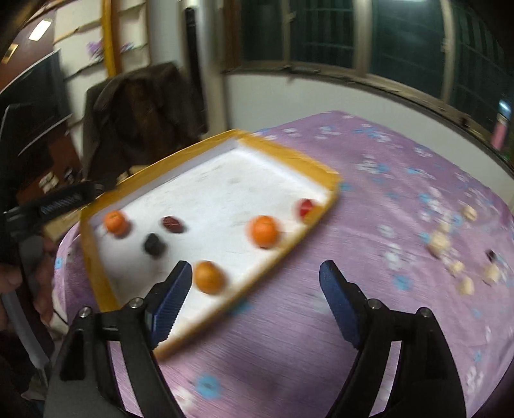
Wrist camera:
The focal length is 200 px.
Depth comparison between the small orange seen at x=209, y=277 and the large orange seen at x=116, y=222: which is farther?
The large orange
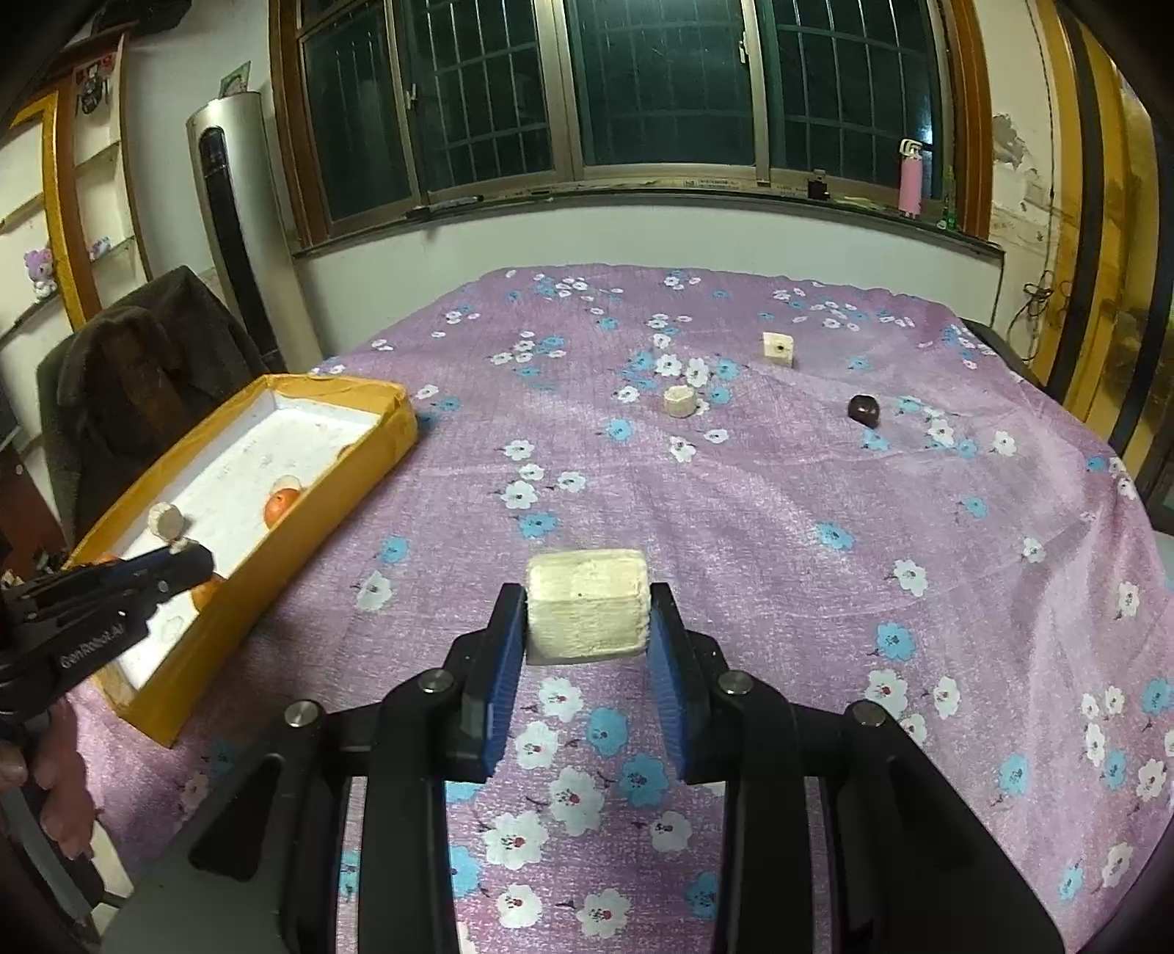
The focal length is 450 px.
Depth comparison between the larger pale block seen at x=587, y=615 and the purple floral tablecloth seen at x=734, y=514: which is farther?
The purple floral tablecloth
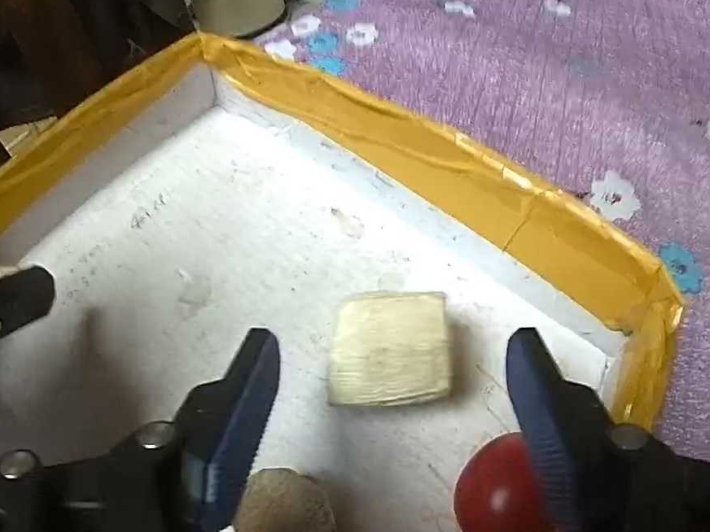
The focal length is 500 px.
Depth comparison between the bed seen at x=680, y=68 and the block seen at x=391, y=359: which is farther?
The bed
